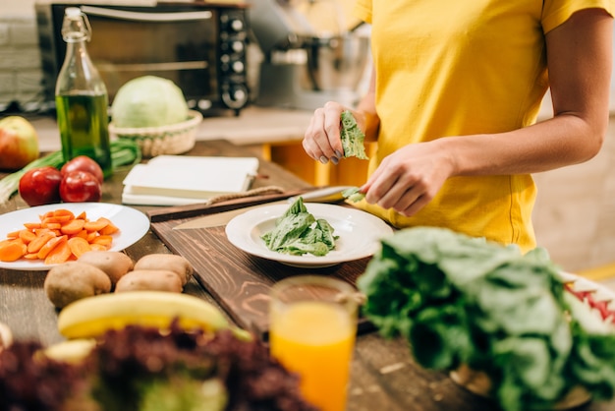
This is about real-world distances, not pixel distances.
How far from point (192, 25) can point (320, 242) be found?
5.56 ft

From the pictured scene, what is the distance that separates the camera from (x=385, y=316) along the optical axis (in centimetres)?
68

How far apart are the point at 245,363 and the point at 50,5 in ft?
6.69

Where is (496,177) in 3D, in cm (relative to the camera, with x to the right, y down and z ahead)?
(41, -6, 119)

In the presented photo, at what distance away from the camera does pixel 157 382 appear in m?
0.49

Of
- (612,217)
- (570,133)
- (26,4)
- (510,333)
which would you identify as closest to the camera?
(510,333)

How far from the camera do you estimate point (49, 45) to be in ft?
7.48

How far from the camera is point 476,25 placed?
1092 millimetres

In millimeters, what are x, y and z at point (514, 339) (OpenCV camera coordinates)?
(207, 134, 549)

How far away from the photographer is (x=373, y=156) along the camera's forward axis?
57.2 inches

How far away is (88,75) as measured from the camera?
1580mm

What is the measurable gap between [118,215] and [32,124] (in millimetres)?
1433

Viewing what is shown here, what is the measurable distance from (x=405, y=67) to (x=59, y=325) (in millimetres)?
911

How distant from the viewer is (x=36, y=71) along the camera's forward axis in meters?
2.57

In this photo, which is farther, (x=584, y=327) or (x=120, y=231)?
(x=120, y=231)

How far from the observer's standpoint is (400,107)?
4.28 ft

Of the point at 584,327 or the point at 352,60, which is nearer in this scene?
the point at 584,327

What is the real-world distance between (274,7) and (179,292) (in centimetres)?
215

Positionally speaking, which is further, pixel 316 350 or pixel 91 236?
pixel 91 236

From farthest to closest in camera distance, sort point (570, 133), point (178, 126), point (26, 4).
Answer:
point (26, 4) → point (178, 126) → point (570, 133)

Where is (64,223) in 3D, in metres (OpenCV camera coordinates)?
(-0.51, 0.04, 1.15)

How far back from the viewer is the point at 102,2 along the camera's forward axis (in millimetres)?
2398

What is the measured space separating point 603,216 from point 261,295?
9.09 feet
